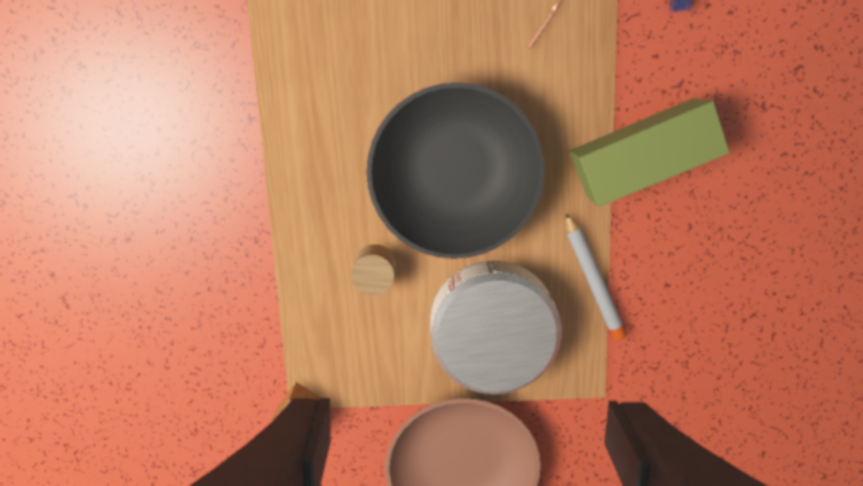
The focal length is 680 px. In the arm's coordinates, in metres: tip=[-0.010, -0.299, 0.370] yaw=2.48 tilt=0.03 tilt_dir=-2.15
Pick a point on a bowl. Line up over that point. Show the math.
Bowl: at (455, 170)
Spot straight below the gripper: (440, 174)
Offset right in the image ≈ 0.010 m
Offset up in the image ≈ 0.002 m
Image right, in the arm's axes = (cos(yaw), sin(yaw)) = (cos(2.48), sin(2.48)) = (-0.789, 0.614)
Image up, in the arm's axes = (-sin(yaw), cos(yaw)) = (-0.614, -0.789)
Move = offset right × image right + offset up × image up = 0.010 × (-0.789, 0.614) + 0.002 × (-0.614, -0.789) = (-0.009, 0.005) m
Goal = tip + move = (-0.010, -0.299) + (-0.009, 0.005) = (-0.019, -0.294) m
Distance to move = √((-0.009)² + 0.005²) = 0.010 m
Lined up before moving (within 0.02 m)? 0.010 < 0.02, so yes
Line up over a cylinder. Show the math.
Cylinder: at (374, 270)
Spot straight below the gripper: (440, 174)
Offset right in the image ≈ -0.042 m
Offset up in the image ≈ -0.059 m
Image right, in the arm's axes = (cos(yaw), sin(yaw)) = (cos(2.48), sin(2.48)) = (-0.789, 0.614)
Image up, in the arm's axes = (-sin(yaw), cos(yaw)) = (-0.614, -0.789)
Move = offset right × image right + offset up × image up = -0.042 × (-0.789, 0.614) + (-0.059) × (-0.614, -0.789) = (0.069, 0.021) m
Goal = tip + move = (-0.010, -0.299) + (0.069, 0.021) = (0.059, -0.278) m
Distance to move = √(0.069² + 0.021²) = 0.072 m
Lined up before moving (within 0.02 m)? 0.072 ≥ 0.02, so no
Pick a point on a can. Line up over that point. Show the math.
Can: at (495, 327)
Spot straight below the gripper: (440, 174)
Offset right in the image ≈ 0.037 m
Offset up in the image ≈ -0.093 m
Image right, in the arm's axes = (cos(yaw), sin(yaw)) = (cos(2.48), sin(2.48)) = (-0.789, 0.614)
Image up, in the arm's axes = (-sin(yaw), cos(yaw)) = (-0.614, -0.789)
Move = offset right × image right + offset up × image up = 0.037 × (-0.789, 0.614) + (-0.093) × (-0.614, -0.789) = (0.028, 0.096) m
Goal = tip + move = (-0.010, -0.299) + (0.028, 0.096) = (0.018, -0.203) m
Distance to move = √(0.028² + 0.096²) = 0.100 m
Lined up before moving (within 0.02 m)? 0.100 ≥ 0.02, so no
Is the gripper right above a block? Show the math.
Block: at (650, 150)
Spot straight below the gripper: (440, 174)
Offset right in the image ≈ 0.125 m
Offset up in the image ≈ 0.021 m
Image right, in the arm's axes = (cos(yaw), sin(yaw)) = (cos(2.48), sin(2.48)) = (-0.789, 0.614)
Image up, in the arm's axes = (-sin(yaw), cos(yaw)) = (-0.614, -0.789)
Move = offset right × image right + offset up × image up = 0.125 × (-0.789, 0.614) + 0.021 × (-0.614, -0.789) = (-0.112, 0.060) m
Goal = tip + move = (-0.010, -0.299) + (-0.112, 0.060) = (-0.122, -0.239) m
Distance to move = √((-0.112)² + 0.060²) = 0.127 m
Lined up (within 0.02 m)? 0.127 ≥ 0.02, so no
